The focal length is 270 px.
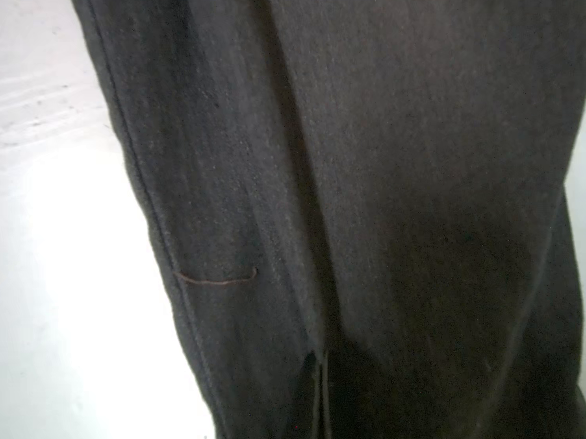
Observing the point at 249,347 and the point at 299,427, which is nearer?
the point at 299,427

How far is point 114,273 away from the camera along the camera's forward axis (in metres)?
0.107

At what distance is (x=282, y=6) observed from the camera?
9.8cm

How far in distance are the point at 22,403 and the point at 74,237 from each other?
5.6 centimetres

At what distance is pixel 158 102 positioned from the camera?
103 mm

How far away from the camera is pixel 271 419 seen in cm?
10.7

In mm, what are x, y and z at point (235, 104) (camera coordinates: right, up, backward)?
(-21, 40, -102)

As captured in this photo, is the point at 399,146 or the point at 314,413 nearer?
the point at 314,413

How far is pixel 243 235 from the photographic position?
0.107 m

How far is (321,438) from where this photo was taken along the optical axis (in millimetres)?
64

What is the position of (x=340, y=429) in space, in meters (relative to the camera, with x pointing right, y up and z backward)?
(0.011, -0.046, -0.061)

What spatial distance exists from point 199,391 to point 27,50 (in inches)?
5.32

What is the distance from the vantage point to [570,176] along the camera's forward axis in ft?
0.475

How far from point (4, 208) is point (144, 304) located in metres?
0.057

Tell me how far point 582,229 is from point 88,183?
25.5cm

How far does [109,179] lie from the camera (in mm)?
107

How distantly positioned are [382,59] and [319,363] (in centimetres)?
10.1

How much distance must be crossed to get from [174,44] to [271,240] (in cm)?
7.8

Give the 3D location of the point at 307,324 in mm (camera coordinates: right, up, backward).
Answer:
(6, -39, -105)

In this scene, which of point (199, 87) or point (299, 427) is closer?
point (299, 427)

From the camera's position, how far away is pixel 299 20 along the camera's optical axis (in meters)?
0.097
